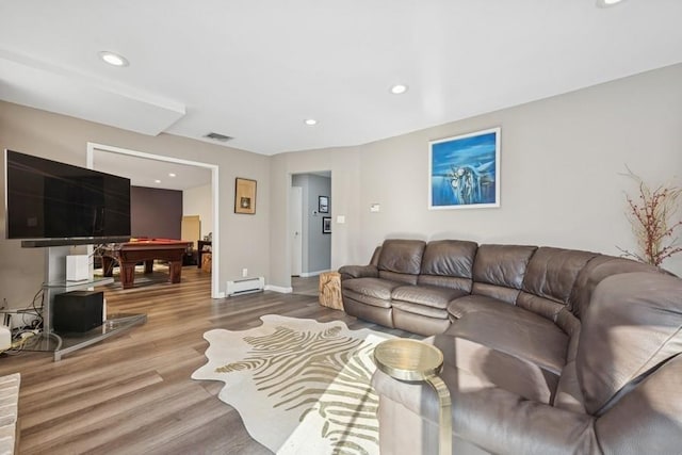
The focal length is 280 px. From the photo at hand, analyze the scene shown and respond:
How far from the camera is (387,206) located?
4.21m

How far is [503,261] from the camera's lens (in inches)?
109

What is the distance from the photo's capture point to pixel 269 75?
2461mm

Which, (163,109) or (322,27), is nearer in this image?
(322,27)

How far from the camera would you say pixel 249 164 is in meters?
4.98

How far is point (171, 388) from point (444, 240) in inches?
121

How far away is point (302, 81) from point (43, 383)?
305 centimetres

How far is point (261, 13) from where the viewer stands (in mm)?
1745

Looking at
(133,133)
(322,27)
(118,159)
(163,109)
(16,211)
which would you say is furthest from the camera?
(118,159)

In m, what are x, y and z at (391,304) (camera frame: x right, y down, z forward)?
(0.56, 0.84, 3.12)

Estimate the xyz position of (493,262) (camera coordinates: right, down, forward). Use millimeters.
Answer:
(1532, 352, 2848)

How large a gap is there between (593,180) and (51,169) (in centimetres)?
492

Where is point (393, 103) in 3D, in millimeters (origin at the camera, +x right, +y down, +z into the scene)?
(566, -1327, 3051)

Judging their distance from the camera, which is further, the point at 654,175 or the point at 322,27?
the point at 654,175

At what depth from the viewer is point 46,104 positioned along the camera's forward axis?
2.89 meters

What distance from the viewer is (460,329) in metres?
1.82

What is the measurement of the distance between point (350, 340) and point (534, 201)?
2381 mm

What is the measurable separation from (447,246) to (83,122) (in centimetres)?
446

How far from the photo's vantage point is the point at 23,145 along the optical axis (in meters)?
2.93

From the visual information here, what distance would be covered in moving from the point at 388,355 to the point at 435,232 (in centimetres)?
314

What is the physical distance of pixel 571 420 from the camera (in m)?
0.73

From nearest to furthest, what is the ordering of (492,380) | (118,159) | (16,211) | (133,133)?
(492,380) → (16,211) → (133,133) → (118,159)

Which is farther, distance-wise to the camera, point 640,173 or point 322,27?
point 640,173
